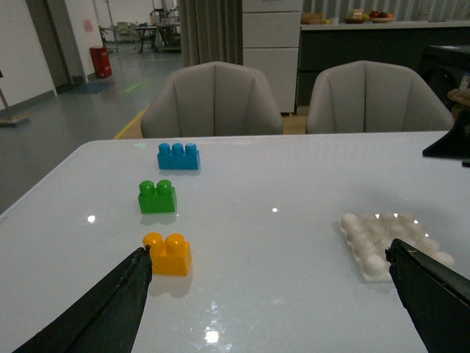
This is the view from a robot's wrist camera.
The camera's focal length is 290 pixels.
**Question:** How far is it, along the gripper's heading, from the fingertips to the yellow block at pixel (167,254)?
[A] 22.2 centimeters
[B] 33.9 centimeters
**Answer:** A

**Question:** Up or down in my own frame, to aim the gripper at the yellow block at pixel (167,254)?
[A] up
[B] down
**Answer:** B

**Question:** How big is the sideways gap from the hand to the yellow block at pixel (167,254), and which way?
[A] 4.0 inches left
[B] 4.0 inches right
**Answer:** A

